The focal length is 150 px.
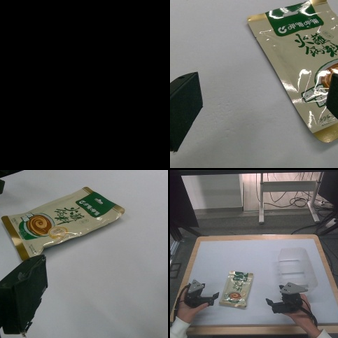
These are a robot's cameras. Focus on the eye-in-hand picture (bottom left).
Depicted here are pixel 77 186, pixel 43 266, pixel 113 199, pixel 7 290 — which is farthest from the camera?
pixel 77 186

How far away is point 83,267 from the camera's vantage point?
0.702 feet

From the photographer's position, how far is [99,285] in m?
0.194

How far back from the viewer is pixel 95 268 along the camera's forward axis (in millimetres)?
211

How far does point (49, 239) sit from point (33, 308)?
0.162 metres

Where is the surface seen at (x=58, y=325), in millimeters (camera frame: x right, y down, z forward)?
(-28, 79, 170)

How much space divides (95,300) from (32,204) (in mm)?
237

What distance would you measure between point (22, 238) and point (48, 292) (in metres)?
0.100

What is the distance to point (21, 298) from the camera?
0.225 ft

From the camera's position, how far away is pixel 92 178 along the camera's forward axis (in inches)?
14.68

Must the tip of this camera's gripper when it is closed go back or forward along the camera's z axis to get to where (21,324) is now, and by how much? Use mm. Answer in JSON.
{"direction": "back", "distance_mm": 43}

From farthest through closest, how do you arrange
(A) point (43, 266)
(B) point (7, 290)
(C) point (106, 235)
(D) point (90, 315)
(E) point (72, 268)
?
(C) point (106, 235)
(E) point (72, 268)
(D) point (90, 315)
(A) point (43, 266)
(B) point (7, 290)

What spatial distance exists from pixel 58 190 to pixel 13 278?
318 millimetres

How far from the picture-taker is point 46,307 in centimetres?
18.3

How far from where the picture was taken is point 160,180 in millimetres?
346

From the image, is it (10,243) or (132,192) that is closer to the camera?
(10,243)

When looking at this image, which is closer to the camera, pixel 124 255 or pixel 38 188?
pixel 124 255

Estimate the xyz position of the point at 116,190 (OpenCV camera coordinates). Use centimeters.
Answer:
(7.3, -14.3, 33.3)

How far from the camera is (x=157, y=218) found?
0.266 m

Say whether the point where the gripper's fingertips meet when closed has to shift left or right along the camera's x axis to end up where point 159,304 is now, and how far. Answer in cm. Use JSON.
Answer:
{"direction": "right", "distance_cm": 7.2}

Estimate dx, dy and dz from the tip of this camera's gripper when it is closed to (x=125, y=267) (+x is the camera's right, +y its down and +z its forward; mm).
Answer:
(41, 13, 97)

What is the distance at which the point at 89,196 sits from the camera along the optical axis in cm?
30.7

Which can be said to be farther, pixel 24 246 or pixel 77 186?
pixel 77 186

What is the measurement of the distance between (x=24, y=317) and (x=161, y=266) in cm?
19.1

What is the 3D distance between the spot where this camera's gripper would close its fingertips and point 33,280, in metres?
0.054

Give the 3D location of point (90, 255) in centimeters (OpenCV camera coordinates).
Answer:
(1.0, 0.3, 22.5)

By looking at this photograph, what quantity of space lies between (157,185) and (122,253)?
8.62 inches
